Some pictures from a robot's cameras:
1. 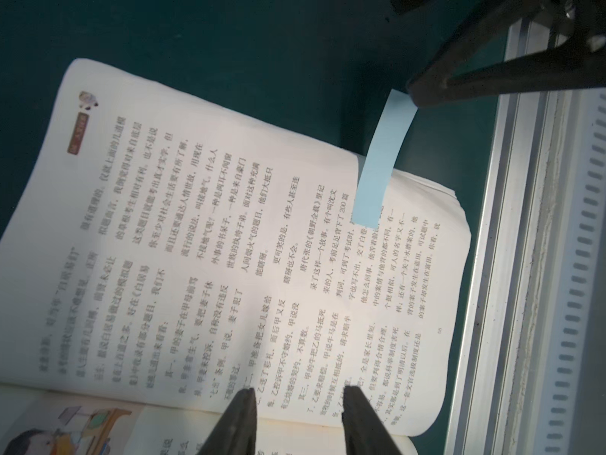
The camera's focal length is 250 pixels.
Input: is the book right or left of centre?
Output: left
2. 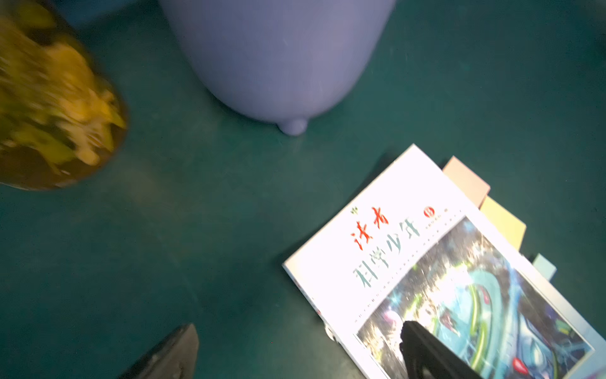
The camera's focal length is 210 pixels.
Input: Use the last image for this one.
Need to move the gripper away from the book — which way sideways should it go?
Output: left
